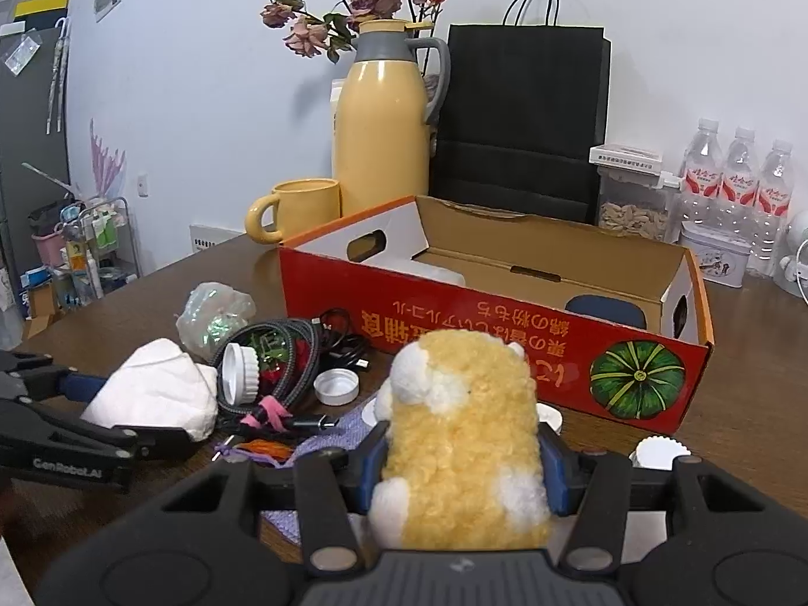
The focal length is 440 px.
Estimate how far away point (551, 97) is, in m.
0.554
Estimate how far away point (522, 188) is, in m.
0.628
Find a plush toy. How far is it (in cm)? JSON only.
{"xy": [461, 483], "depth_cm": 9.1}
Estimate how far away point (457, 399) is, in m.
0.110
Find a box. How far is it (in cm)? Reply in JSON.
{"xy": [522, 267], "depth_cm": 49.8}
